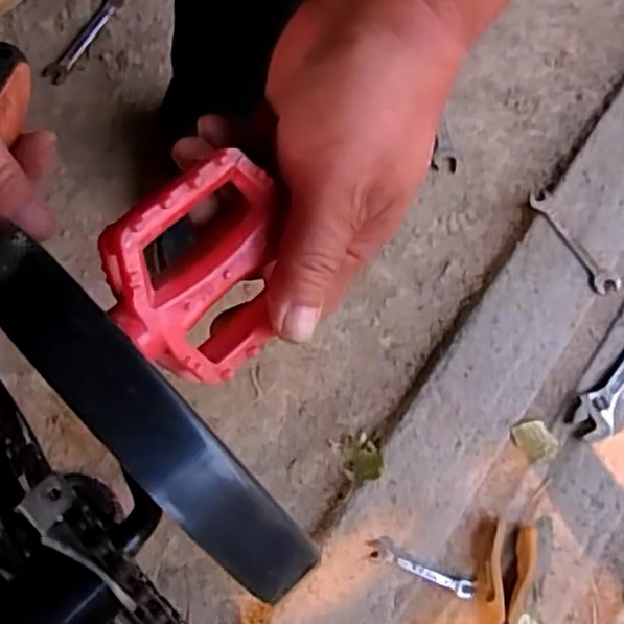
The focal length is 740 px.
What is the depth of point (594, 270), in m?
0.91
